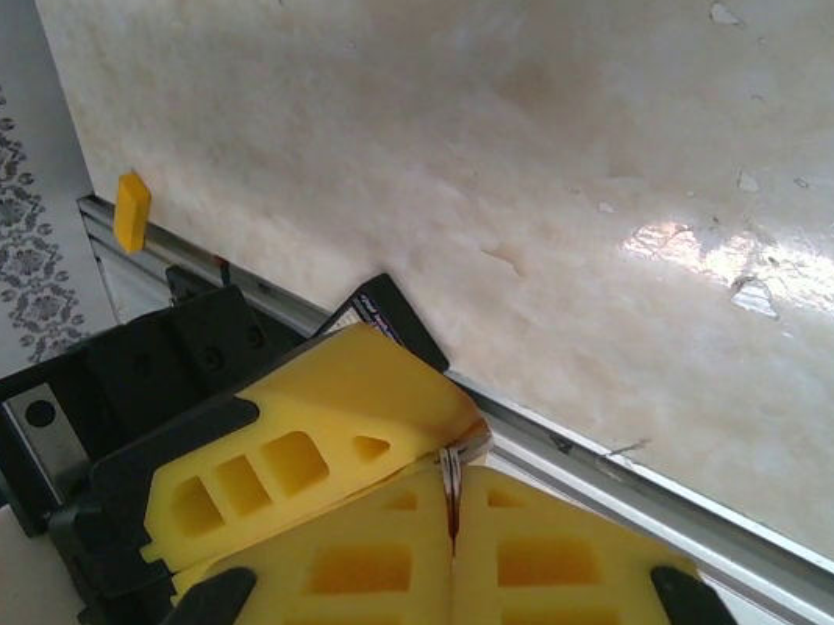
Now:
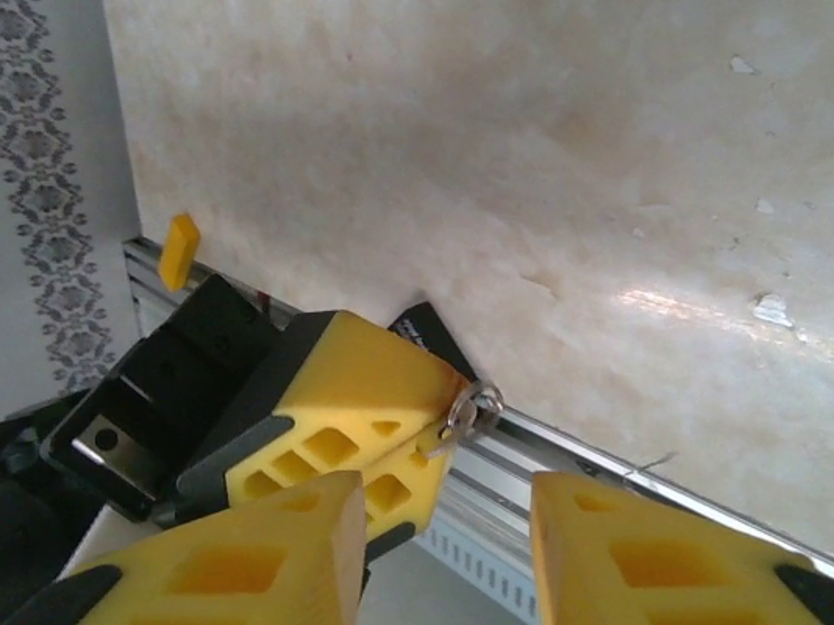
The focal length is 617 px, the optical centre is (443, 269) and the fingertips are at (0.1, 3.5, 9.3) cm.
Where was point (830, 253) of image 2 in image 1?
[821, 238]
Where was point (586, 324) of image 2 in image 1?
[552, 303]
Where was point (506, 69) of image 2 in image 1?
[452, 16]
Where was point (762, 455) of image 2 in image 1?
[742, 447]
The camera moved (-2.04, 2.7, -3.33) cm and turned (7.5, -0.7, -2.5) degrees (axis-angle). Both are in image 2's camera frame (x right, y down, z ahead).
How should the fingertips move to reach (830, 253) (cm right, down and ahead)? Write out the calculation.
Same point in image 1: (821, 238)
Lens distortion: small
Corrected for the turn = (821, 238) rotated by (-7.5, 0.7, 2.5) degrees = (832, 336)
Parallax in y = 336 − 253 = 83 px
Pixels from centre = 336 − 269 = 67 px
Depth = (focal length × move down − pixels from centre × move ahead) / parallax = (617 × 2.7 − 67 × (-3.33)) / 83 = (1665.9 − (-223.11)) / 83 = 1889.01 / 83 = 22.8 cm
Right of the camera ≈ 14.5 cm
Down from the camera ≈ -0.6 cm
Offset = (right, down, depth) − fingertips = (14.5, -0.6, 22.8) − (0.1, 3.5, 9.3) = (14.4, -4.1, 13.5) cm
Between the fingers? no
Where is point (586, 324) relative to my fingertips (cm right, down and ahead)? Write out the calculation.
Same point in image 1: (552, 303)
Lens distortion: small
Corrected for the turn = (552, 303) rotated by (-7.5, 0.7, 2.5) degrees = (558, 390)
Parallax in y = 390 − 324 = 66 px
Pixels from centre = 390 − 269 = 121 px
Depth = (focal length × move down − pixels from centre × move ahead) / parallax = (617 × 2.7 − 121 × (-3.33)) / 66 = (1665.9 − (-402.93)) / 66 = 2068.83 / 66 = 31.3 cm
Right of the camera = (x − centre x) × depth / focal length = (586 − 443) × 31.3 / 617 = 7.3 cm
Down from the camera = (y − centre y) × depth / focal length = (324 − 269) × 31.3 / 617 = 2.8 cm
Offset = (right, down, depth) − fingertips = (7.3, 2.8, 31.3) − (0.1, 3.5, 9.3) = (7.2, -0.7, 22.0) cm
Between the fingers? no
